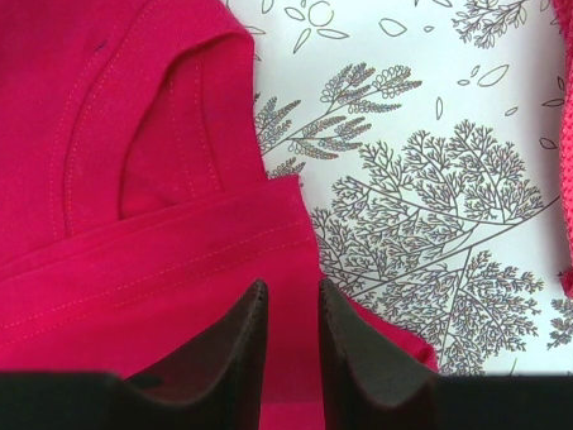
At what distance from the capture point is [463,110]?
0.565 ft

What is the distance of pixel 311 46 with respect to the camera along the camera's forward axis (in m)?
0.167

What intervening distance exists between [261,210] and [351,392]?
11.1 centimetres

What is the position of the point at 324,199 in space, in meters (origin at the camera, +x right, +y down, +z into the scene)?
(0.014, -0.006, 0.182)

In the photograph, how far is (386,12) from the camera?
16.3 centimetres

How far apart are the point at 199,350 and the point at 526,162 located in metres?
0.141

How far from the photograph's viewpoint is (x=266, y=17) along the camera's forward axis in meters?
0.164

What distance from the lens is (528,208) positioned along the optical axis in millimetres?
182

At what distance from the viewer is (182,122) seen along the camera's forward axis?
0.562 feet

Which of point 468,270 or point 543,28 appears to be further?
point 468,270

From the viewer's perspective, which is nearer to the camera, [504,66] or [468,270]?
[504,66]

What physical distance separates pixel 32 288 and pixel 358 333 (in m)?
0.137

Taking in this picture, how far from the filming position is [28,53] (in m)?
0.165

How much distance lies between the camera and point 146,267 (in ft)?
0.595

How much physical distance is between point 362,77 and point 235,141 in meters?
0.048

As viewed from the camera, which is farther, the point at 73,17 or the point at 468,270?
the point at 468,270

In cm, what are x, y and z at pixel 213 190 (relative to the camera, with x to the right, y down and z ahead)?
(-2.6, -0.9, 17.7)

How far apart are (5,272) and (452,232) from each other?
0.545 ft

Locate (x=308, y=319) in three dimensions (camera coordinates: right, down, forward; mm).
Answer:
(8, 38, 182)

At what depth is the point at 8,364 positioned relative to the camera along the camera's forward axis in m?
0.192

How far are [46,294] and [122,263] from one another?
31 millimetres
